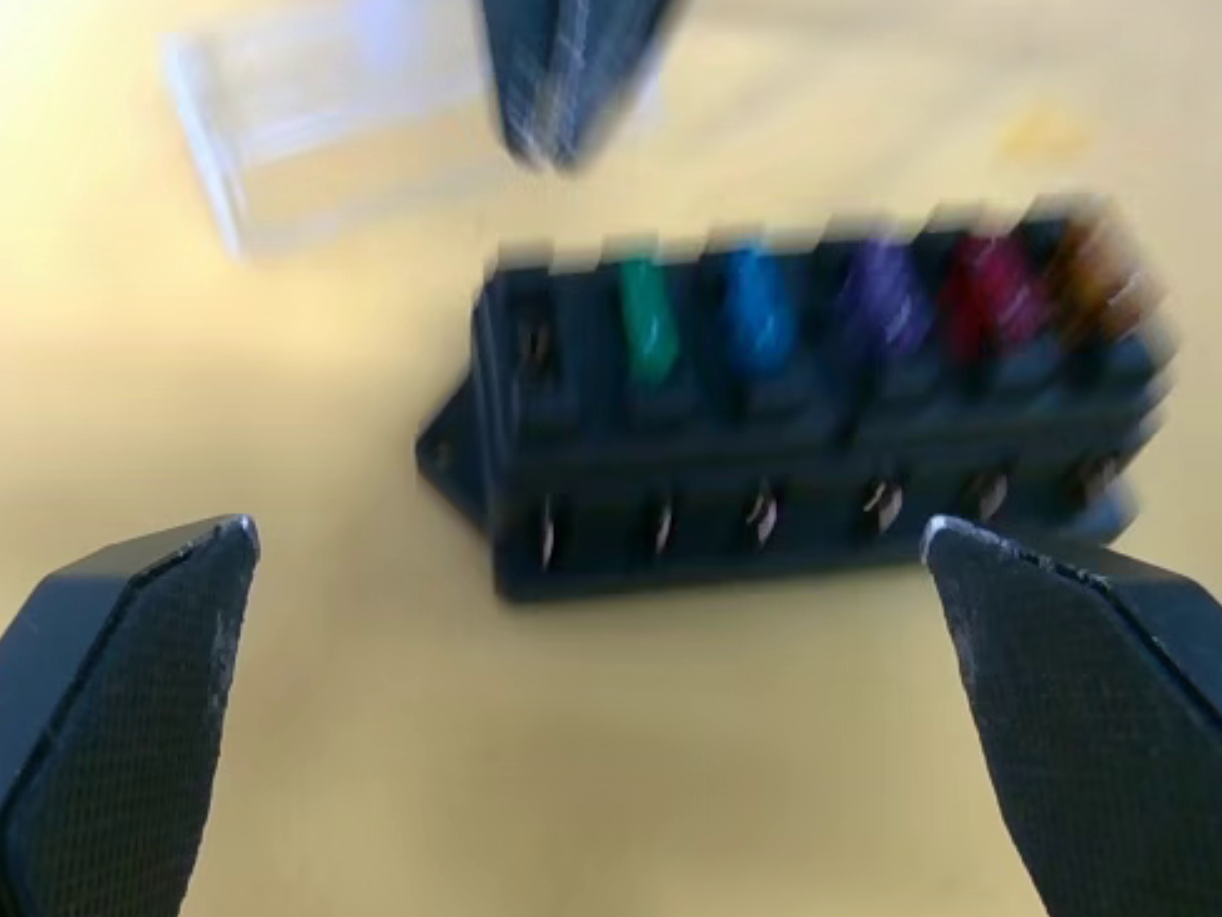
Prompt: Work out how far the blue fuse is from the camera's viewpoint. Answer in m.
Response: 0.138 meters

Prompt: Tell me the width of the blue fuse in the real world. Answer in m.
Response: 0.010 meters

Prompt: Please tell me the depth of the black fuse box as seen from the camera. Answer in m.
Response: 0.140 meters

